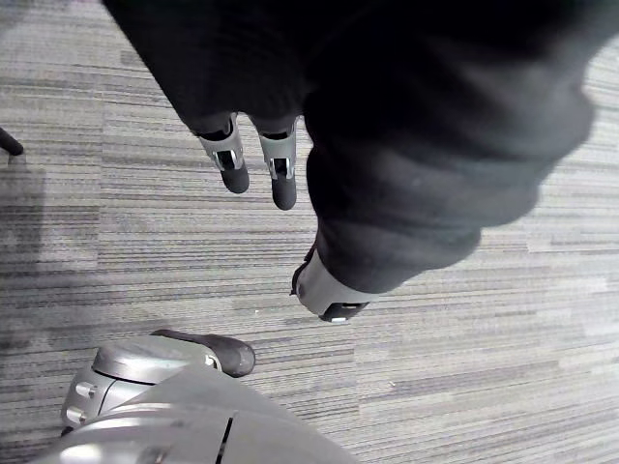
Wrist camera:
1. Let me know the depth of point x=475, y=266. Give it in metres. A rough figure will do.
around 0.64 m
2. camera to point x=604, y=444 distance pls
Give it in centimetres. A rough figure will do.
around 68 cm
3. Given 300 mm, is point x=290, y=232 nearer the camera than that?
no
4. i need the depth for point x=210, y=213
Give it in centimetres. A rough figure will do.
around 51 cm
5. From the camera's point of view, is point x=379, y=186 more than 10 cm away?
no
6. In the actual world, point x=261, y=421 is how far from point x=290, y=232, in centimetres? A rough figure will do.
around 43 cm
